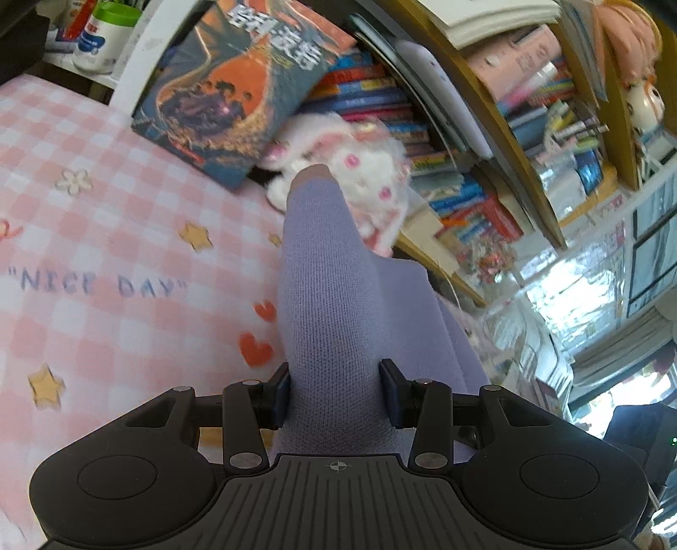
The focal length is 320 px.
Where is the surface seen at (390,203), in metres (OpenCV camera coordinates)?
(0.068, -0.118, 0.407)

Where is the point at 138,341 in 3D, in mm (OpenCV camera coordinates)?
(-141, 35, 189)

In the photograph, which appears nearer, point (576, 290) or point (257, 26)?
point (257, 26)

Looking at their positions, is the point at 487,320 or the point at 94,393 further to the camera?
the point at 487,320

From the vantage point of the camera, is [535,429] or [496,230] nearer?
[535,429]

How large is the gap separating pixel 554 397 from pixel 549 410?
0.096 meters

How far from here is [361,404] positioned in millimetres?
120

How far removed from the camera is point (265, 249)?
0.350 m

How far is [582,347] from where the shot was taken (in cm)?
246.9

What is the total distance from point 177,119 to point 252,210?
150 mm

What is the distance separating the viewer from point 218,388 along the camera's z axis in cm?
21.7

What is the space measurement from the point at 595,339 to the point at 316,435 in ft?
11.488

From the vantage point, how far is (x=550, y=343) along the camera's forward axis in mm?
1692

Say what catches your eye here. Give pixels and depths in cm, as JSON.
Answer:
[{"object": "shelves", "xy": [529, 127], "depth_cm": 40.5}, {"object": "pink checked mat", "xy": [105, 236], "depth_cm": 20.6}, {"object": "lavender knit garment", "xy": [326, 297], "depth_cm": 13.9}]

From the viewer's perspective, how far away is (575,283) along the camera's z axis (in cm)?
142.7

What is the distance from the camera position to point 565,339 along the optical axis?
2.136 m

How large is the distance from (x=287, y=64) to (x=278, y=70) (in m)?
0.013

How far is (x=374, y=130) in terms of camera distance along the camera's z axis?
361mm
